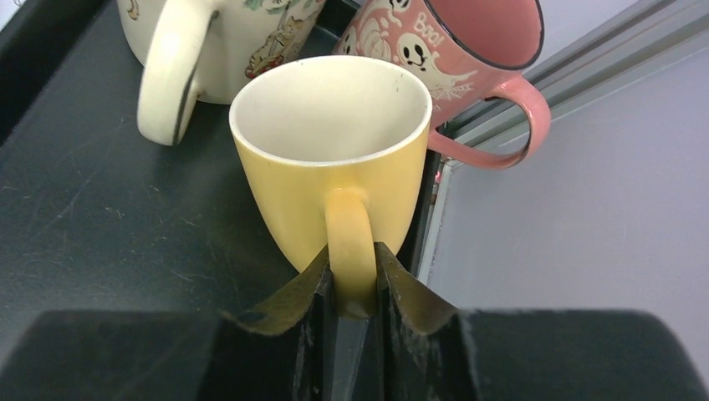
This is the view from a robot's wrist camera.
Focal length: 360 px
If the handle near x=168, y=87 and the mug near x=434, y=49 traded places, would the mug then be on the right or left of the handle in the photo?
left
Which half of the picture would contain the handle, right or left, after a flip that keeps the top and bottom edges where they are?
right
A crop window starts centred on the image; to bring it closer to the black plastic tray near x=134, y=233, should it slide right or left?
left
